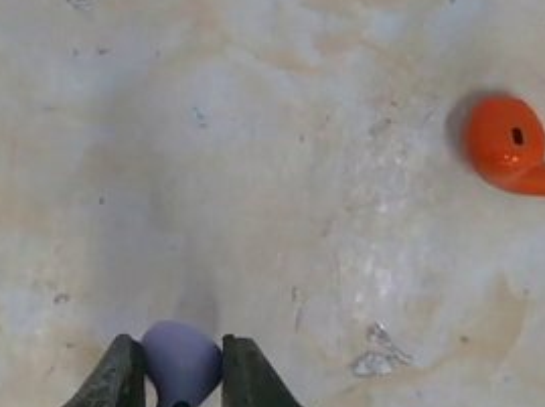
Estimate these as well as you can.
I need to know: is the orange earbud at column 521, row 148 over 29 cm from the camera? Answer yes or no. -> No
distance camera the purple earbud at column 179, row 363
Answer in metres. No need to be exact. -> Maybe 0.13 m.
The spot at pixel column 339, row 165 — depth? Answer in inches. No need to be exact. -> Its depth is about 6 in.
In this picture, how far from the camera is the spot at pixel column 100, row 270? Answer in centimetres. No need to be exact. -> Looks like 16 cm.
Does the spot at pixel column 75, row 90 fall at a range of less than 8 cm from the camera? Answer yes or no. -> No
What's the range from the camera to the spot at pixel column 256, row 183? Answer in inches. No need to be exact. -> Depth: 6 in.
